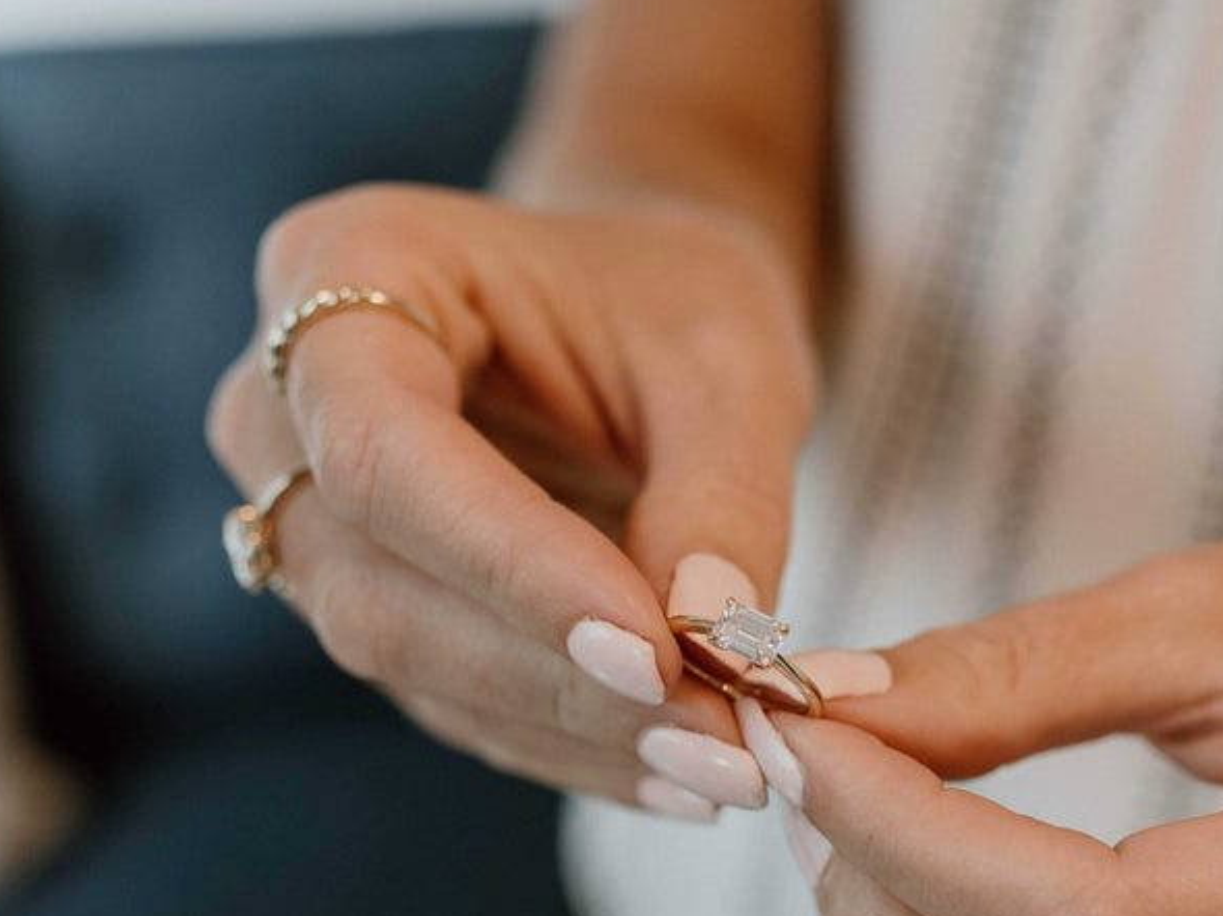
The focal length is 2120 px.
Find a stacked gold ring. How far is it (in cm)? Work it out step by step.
Position in the image: (322, 311)
Edge pixels: (266, 345), (409, 305)
Apparent size = √((409 - 266)² + (345 - 305)²) = 148 px
Real size ≈ 1.9 cm
Depth = focal length × real size / apparent size = 2120 × 1.9 / 148 = 27.2 cm
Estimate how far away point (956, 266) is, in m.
0.36
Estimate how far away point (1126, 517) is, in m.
0.36
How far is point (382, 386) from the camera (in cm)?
25.6
